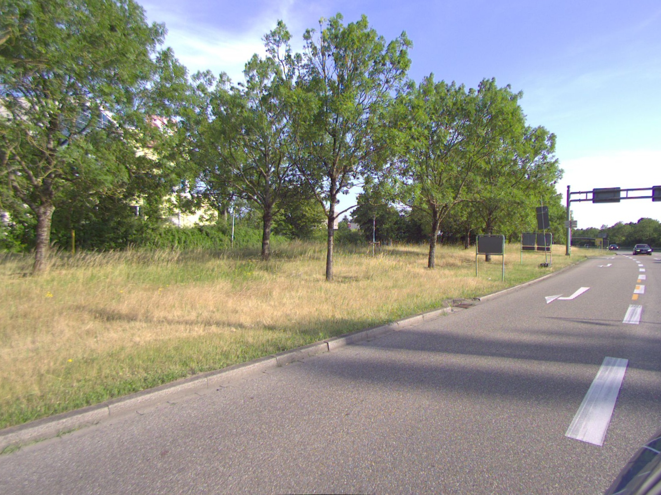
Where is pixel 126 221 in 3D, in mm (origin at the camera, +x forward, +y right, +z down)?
(28573, -14295, -1747)

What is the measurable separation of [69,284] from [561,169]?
89.6ft

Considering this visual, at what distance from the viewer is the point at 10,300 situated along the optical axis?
8.60m

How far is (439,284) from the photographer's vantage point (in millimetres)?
12864

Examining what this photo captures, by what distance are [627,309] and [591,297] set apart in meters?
2.30

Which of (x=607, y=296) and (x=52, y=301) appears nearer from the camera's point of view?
(x=52, y=301)

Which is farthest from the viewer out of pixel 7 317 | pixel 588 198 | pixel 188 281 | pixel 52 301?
pixel 588 198

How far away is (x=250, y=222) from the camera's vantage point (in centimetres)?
3759

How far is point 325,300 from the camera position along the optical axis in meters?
9.46

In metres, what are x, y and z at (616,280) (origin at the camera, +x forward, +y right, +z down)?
(15.73, 10.87, 1.20)

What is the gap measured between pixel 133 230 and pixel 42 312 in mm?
22271

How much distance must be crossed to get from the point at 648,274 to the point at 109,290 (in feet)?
69.6

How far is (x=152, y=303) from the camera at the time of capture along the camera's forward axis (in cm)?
857

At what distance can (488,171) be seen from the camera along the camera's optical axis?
28366mm

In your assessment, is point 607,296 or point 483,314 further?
point 607,296

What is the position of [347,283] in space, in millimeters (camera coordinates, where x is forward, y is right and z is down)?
(13229, 540, 1104)

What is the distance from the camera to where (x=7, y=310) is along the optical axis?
25.5 feet

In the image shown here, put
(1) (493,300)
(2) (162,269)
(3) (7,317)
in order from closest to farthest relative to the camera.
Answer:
(3) (7,317) < (1) (493,300) < (2) (162,269)

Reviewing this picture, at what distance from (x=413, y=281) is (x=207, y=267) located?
7230 mm

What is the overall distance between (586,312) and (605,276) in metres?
10.6

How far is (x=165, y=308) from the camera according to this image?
8509 millimetres

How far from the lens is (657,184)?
40.6m
